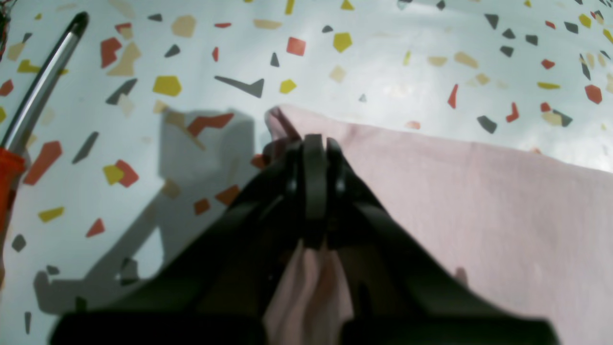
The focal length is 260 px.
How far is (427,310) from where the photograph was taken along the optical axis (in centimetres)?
4.8

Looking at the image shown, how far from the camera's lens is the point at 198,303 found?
1.93 inches

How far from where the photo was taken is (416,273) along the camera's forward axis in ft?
0.185

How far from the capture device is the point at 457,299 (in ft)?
0.165

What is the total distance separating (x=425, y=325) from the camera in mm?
38

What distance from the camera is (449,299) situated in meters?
0.050

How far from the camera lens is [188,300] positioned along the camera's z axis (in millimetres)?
49

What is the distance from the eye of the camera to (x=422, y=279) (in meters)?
0.055

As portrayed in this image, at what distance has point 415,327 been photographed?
38mm
